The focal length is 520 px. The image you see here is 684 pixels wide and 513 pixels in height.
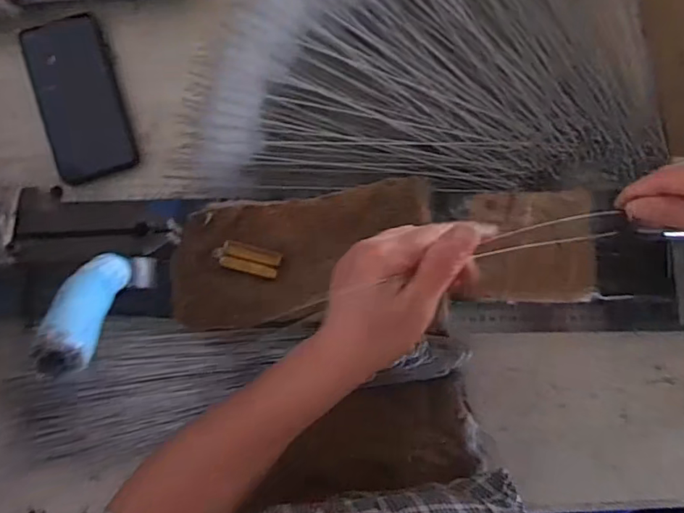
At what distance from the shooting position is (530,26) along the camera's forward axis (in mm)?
514

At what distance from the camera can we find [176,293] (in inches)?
17.69

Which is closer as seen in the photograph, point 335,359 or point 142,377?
point 335,359

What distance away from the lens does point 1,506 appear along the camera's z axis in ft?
1.48

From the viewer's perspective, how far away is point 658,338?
0.51 metres

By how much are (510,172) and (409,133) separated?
10.7cm

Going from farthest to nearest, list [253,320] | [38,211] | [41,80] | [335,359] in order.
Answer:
1. [41,80]
2. [253,320]
3. [38,211]
4. [335,359]

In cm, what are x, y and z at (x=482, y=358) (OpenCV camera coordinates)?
(13.6, 9.8, 50.5)

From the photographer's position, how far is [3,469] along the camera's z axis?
18.14 inches

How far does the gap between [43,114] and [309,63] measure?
0.27 metres

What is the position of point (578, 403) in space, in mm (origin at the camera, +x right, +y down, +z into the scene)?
(229, 142, 507)

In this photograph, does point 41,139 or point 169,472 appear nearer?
point 169,472

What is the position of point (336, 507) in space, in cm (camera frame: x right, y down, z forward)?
(-0.4, 16.4, 34.2)

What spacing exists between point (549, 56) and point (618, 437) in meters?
0.37

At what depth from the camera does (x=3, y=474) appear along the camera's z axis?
0.46m

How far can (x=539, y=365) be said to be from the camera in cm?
50.4

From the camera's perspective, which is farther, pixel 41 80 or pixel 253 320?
pixel 41 80

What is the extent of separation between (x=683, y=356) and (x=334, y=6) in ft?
1.53

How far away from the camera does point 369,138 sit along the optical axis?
0.48 m

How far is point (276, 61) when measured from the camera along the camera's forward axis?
0.46m

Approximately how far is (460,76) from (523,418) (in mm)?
328

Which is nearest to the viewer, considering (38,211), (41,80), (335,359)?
(335,359)

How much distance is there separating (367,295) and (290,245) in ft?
0.51
